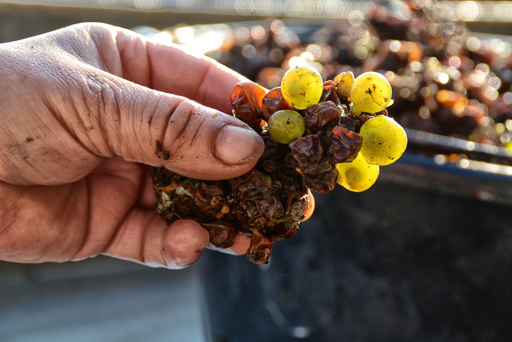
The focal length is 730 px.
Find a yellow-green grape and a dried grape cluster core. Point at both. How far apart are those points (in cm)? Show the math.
Yellow-green grape: pixel (382, 140), depth ≈ 22.6 cm
Dried grape cluster core: pixel (290, 157), depth ≈ 24.7 cm
Offset in the image plane ≈ 2.8 cm
Depth offset = 24.7 − 22.6 = 2.1 cm
Total distance = √(offset in the image plane² + depth offset²) = √(2.8² + 2.1²) = 3.5 cm
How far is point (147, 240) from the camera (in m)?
0.305
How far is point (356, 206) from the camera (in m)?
0.291
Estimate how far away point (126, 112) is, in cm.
24.4
